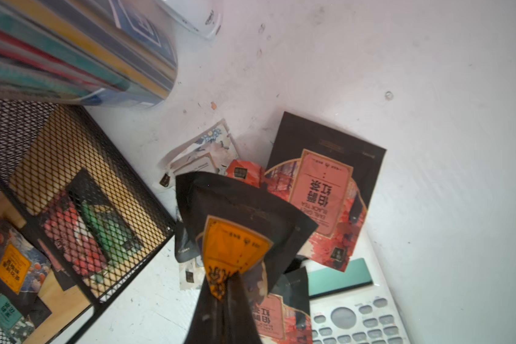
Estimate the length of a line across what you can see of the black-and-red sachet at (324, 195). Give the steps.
True span ≈ 7.4 cm
Edge pixels: (264, 174), (367, 210)
Span in the image = sqrt((367 - 264)^2 + (210 - 174)^2) = 109 px
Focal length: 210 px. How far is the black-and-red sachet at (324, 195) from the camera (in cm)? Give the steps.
Depth = focal length * true span / span in the image = 210 * 7.4 / 109 = 14.3 cm
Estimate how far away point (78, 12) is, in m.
0.086
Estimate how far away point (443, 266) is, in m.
0.156
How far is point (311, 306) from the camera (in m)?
0.171
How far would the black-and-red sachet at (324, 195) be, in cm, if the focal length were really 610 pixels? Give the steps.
Depth = focal length * true span / span in the image = 610 * 7.4 / 109 = 41.4 cm
